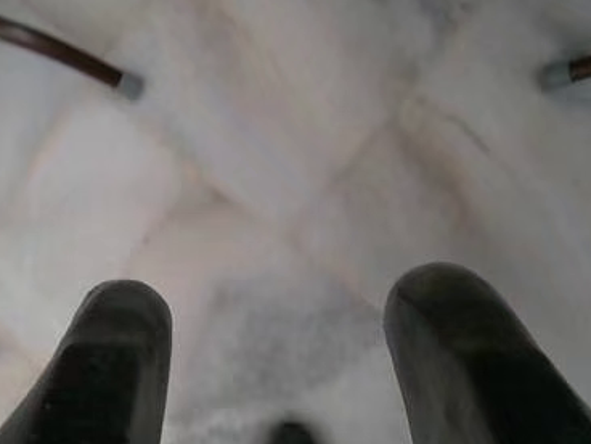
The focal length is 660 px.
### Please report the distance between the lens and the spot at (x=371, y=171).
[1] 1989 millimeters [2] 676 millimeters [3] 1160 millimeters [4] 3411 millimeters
[2]

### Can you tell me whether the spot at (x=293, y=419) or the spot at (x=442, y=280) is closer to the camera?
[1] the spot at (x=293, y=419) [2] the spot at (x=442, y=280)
[2]

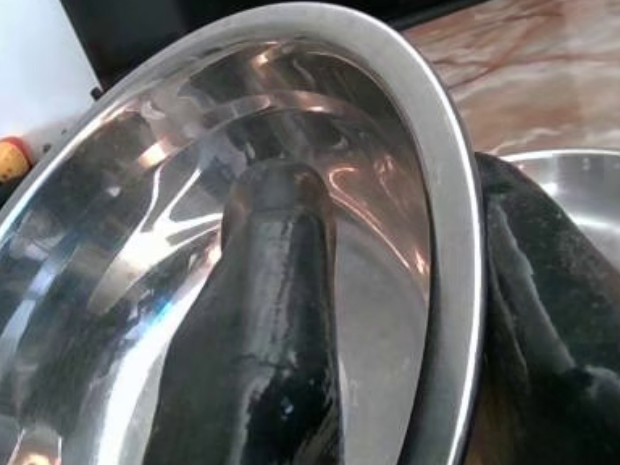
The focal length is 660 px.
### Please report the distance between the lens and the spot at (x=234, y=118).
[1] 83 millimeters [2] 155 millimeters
[2]

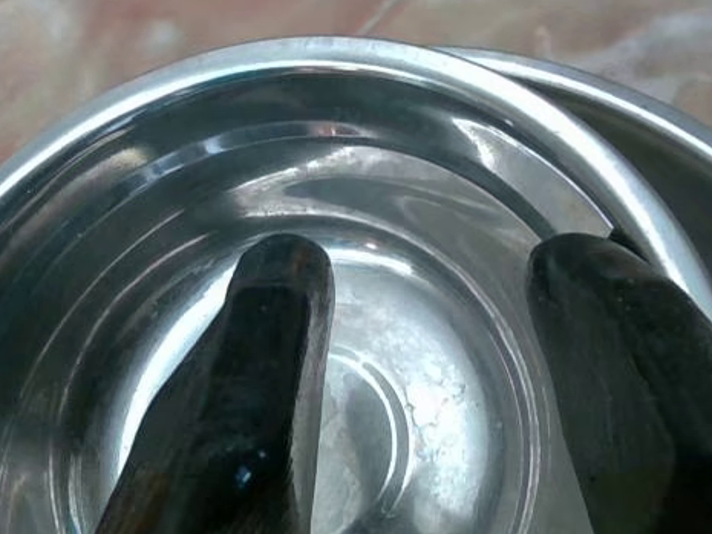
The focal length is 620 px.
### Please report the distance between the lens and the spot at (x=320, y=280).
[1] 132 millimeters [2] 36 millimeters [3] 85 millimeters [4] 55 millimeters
[3]

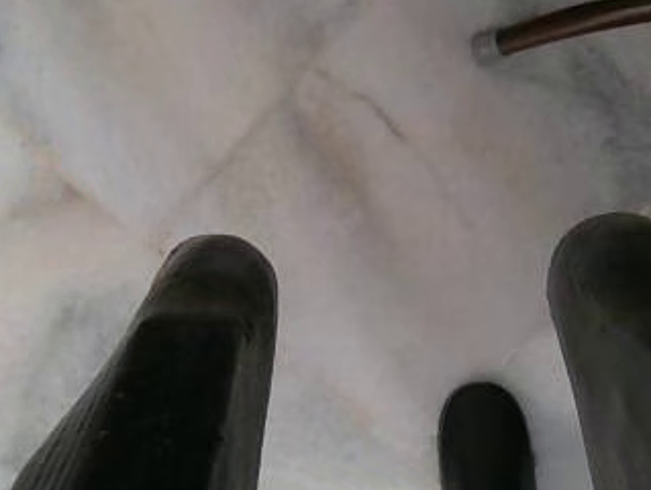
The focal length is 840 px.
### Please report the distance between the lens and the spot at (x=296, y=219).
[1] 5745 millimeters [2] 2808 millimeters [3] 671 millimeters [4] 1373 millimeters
[3]

